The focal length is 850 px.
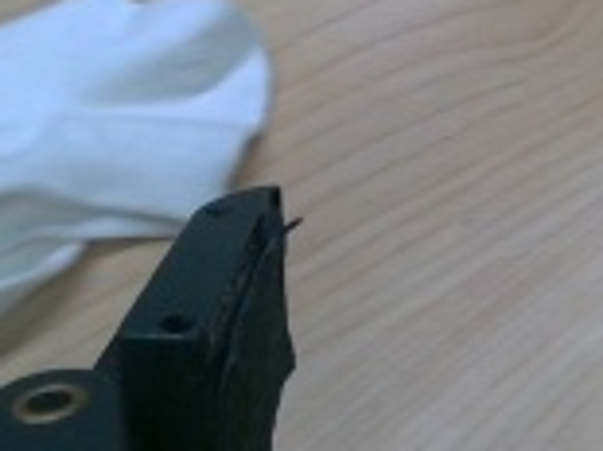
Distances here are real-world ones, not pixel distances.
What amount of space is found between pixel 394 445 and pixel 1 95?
121 millimetres

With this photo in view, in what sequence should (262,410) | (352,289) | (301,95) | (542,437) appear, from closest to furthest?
(262,410)
(542,437)
(352,289)
(301,95)

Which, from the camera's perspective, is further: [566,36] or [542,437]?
[566,36]

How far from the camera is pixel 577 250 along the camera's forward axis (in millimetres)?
181

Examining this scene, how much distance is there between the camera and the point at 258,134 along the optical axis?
208 millimetres

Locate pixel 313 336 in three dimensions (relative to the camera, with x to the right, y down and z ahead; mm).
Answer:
(3, 23, 178)

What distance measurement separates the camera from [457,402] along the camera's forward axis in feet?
0.545

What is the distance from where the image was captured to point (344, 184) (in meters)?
0.199

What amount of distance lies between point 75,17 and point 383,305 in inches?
4.27

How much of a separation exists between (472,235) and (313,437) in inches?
2.25

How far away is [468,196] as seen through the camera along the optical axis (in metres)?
0.193

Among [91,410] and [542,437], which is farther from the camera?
[542,437]

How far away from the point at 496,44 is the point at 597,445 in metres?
0.108

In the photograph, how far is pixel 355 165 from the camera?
20.1 cm

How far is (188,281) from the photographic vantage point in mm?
83

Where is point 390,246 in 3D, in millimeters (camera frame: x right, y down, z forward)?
(20, 5, 188)

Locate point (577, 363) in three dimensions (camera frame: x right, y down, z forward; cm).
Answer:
(5.6, 2.8, 16.7)

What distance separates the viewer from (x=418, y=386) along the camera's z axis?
16.9cm

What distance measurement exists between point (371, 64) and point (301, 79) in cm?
1.9

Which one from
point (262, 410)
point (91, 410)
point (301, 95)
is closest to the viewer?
point (91, 410)

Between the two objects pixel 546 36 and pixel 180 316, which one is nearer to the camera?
pixel 180 316

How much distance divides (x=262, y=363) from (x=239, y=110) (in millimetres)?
125

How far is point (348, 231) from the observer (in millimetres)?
191
